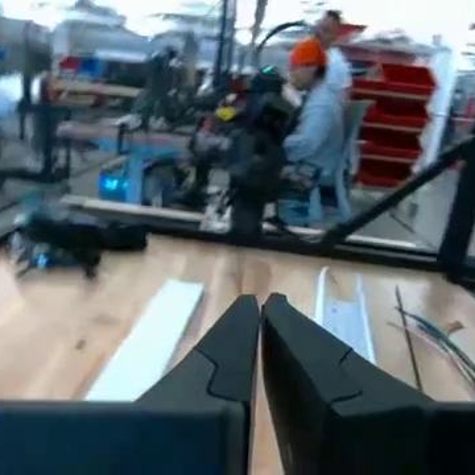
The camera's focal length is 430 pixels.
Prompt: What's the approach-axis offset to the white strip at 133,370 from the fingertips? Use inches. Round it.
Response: 8 inches

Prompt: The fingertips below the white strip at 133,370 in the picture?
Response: no

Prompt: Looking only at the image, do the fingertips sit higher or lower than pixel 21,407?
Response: higher

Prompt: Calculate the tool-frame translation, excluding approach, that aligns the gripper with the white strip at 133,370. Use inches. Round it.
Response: 3 inches to the left; 7 inches down

